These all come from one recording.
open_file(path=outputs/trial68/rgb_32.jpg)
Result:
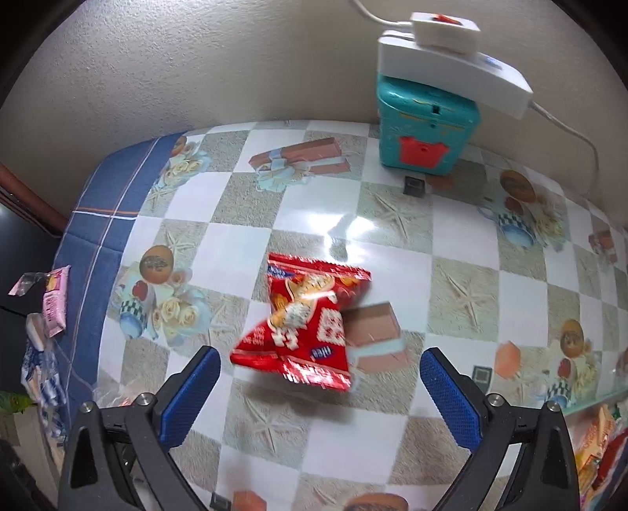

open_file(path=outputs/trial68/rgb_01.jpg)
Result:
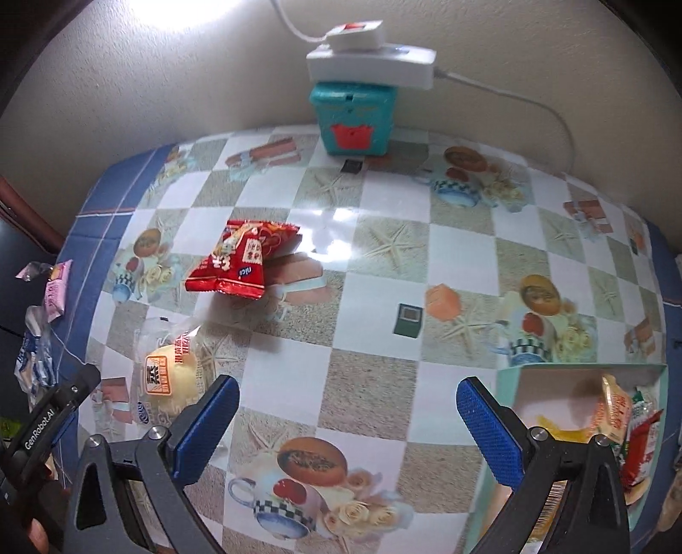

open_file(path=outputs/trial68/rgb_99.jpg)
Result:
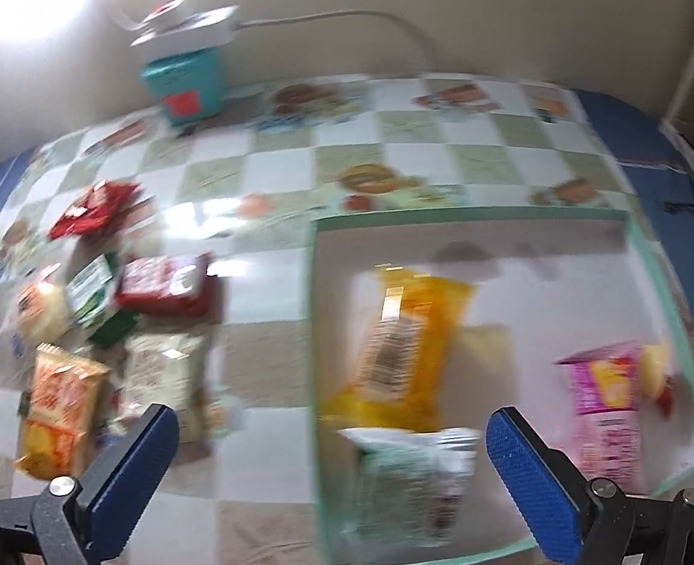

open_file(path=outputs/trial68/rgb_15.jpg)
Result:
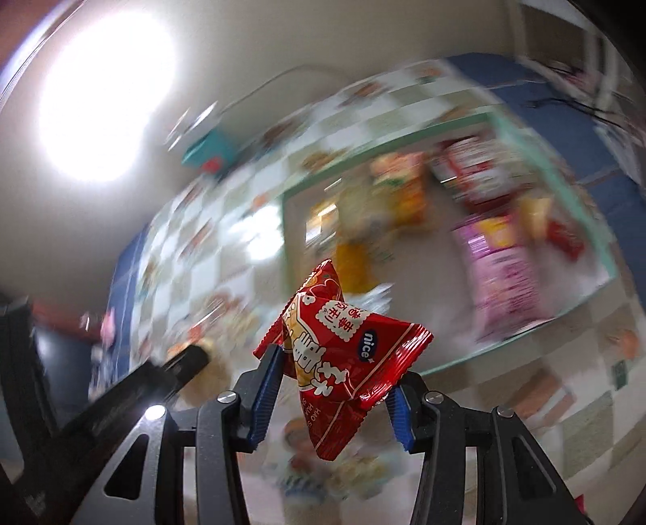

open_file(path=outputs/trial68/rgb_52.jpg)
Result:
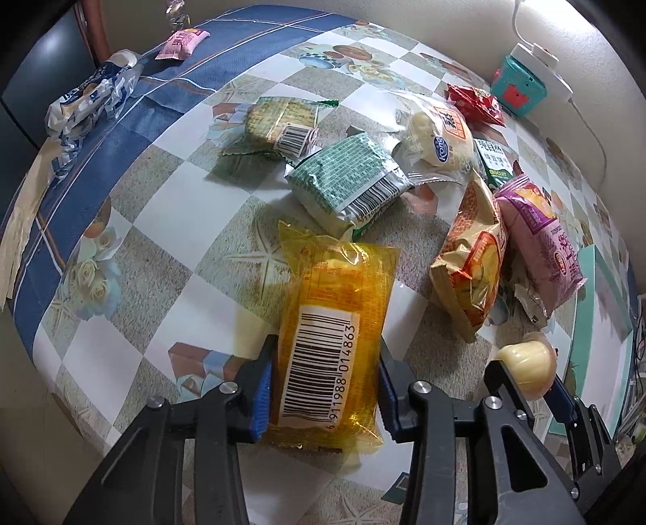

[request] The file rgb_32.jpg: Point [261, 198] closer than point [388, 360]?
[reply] No
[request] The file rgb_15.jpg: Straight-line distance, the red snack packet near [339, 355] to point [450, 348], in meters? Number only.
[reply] 0.12
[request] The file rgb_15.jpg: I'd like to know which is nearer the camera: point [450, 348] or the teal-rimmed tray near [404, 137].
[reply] point [450, 348]
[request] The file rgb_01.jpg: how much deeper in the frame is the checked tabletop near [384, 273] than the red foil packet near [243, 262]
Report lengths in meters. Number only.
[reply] 0.03
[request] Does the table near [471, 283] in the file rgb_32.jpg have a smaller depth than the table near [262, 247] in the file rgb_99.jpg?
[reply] Yes
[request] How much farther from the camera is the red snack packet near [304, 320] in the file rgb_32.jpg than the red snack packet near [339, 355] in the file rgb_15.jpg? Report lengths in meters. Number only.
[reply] 0.03
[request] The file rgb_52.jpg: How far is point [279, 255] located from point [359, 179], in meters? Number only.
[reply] 0.06
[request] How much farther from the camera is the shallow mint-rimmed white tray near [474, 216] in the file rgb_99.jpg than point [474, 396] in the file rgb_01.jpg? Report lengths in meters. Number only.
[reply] 0.18
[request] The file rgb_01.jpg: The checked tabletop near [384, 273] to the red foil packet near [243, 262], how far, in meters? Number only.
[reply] 0.11
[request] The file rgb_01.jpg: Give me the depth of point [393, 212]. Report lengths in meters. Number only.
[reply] 0.23
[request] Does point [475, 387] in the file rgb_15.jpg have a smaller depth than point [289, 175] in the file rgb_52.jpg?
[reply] No
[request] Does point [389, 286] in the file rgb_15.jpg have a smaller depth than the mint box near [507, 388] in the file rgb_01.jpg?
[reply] No
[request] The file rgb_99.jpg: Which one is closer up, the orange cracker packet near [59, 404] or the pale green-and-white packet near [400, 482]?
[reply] pale green-and-white packet
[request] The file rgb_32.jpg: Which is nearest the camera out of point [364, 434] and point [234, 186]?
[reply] point [364, 434]
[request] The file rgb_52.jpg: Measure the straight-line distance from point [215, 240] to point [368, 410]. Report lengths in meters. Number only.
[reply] 0.12
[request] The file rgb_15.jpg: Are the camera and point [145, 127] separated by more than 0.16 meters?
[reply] Yes
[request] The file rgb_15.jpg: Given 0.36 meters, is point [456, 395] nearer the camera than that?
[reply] Yes
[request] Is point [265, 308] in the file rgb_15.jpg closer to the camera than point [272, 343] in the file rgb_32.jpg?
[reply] No
